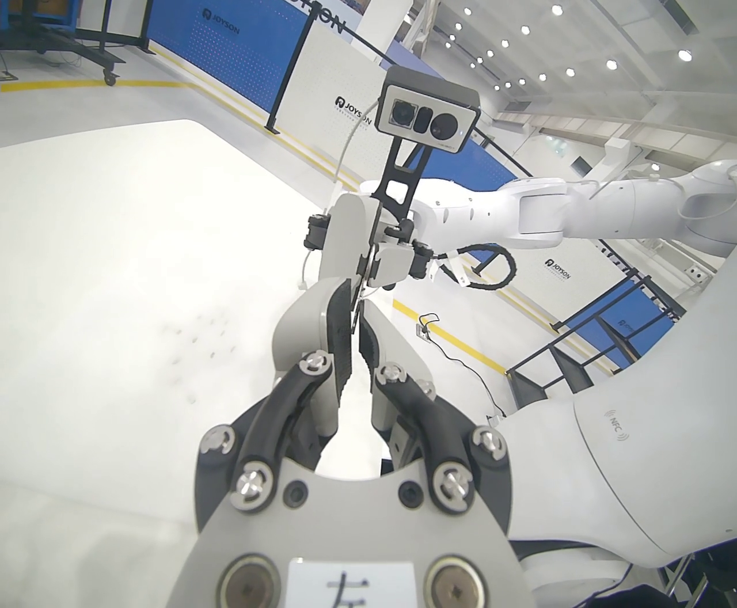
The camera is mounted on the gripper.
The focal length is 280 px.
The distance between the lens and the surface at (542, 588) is 0.3 m.
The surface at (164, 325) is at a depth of 0.3 m.
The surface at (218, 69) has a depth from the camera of 2.6 m.
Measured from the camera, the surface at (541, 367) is 2.6 m away.
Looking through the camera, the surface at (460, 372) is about 1.9 m away.
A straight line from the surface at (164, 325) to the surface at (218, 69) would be 3.5 m long.
